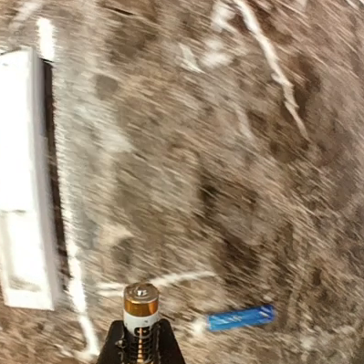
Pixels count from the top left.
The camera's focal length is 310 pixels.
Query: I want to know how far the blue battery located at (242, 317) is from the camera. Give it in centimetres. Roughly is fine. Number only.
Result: 18
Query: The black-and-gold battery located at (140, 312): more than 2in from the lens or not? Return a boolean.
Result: true
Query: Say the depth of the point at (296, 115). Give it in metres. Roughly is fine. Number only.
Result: 0.17
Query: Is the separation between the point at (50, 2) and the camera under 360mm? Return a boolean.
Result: true
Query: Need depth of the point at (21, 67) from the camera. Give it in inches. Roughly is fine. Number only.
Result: 6
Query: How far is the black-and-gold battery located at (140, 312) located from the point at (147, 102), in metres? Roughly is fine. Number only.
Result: 0.12
